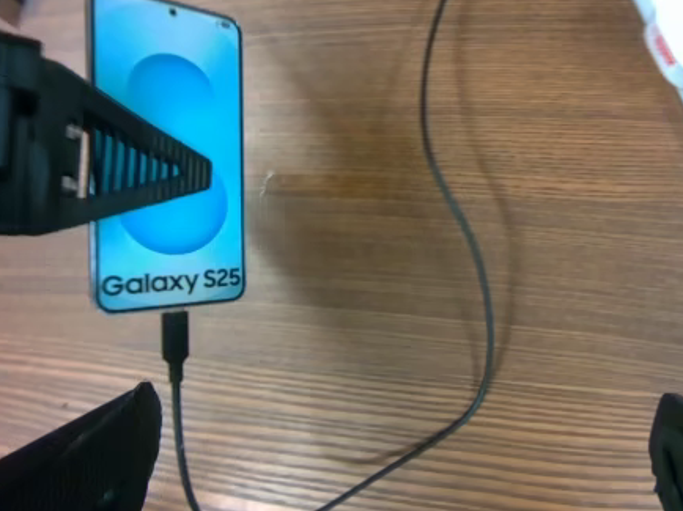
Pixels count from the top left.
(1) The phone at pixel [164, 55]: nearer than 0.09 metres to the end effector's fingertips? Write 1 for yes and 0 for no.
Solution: 0
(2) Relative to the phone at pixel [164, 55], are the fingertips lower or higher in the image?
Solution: lower
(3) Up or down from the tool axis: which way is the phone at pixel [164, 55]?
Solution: up
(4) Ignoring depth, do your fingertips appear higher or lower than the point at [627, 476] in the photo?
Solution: higher
